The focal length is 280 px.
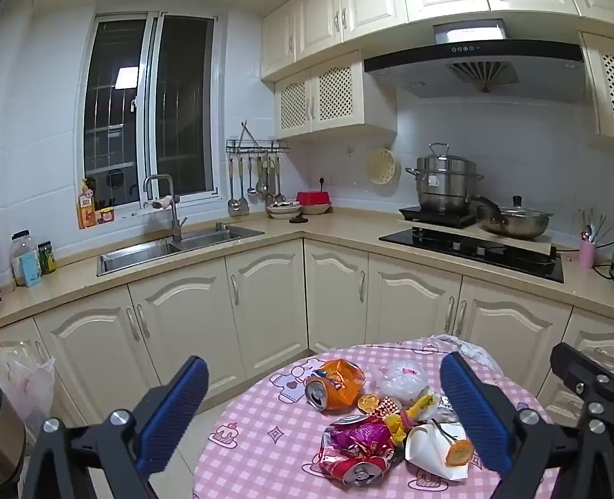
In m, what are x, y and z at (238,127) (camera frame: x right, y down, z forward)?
(-0.450, -0.803, 1.697)

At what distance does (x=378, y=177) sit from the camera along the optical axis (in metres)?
1.632

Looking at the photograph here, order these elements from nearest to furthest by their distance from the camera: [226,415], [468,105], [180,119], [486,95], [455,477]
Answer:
[455,477]
[226,415]
[486,95]
[468,105]
[180,119]

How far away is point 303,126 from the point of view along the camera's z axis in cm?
165.5

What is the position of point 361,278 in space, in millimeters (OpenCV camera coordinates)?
(233, 123, 1199)

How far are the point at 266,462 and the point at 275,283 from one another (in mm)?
1073

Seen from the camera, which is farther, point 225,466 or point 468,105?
point 468,105

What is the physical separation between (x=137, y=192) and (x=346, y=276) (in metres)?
1.288

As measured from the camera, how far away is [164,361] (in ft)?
3.375

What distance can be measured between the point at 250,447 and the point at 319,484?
12.0cm

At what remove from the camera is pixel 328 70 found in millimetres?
1403

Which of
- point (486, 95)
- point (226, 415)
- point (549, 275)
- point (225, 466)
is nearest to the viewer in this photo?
point (225, 466)

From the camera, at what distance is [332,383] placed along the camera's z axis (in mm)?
448

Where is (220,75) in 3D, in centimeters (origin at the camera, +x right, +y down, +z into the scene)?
(-57.4, -115.1, 154.5)

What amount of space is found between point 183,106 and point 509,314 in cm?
196.7

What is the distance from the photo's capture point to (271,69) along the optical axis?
5.235 feet

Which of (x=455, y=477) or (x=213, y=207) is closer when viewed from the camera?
(x=455, y=477)

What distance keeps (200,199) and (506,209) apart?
1.617 metres

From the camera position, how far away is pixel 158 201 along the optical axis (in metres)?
1.273

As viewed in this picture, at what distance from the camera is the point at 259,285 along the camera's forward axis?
4.282 feet

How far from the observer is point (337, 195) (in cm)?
198.1

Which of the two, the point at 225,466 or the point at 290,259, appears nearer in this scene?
the point at 225,466

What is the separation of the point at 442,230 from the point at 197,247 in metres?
1.016
